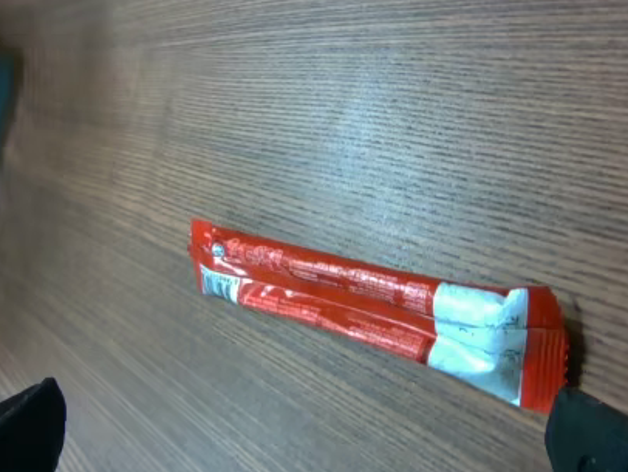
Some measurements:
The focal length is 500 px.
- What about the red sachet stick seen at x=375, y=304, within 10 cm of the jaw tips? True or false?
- True.
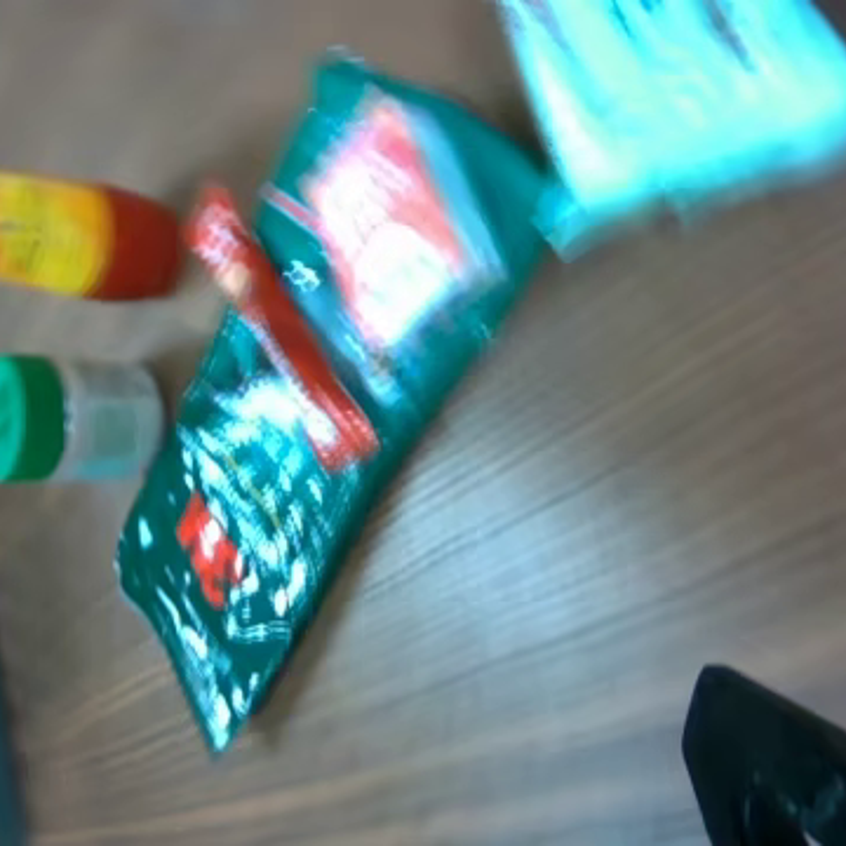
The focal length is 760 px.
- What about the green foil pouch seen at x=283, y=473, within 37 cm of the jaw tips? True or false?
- True.
